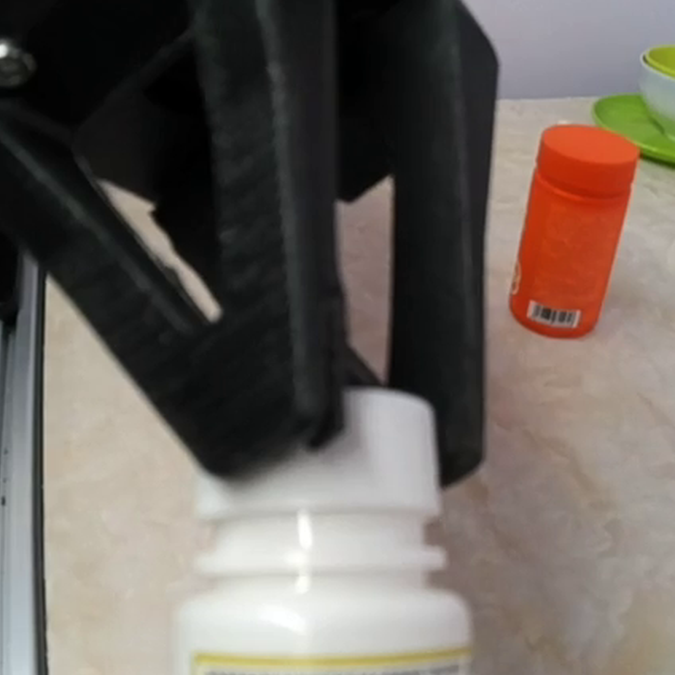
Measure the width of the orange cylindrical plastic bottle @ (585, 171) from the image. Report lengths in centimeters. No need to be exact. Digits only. 5
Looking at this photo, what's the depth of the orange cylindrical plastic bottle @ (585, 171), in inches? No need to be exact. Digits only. 15
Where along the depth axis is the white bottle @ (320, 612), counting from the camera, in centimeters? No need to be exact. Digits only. 7
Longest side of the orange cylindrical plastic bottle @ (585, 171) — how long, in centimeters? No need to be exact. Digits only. 12
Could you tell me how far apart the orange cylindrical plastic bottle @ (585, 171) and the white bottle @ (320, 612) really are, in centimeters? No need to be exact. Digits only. 35
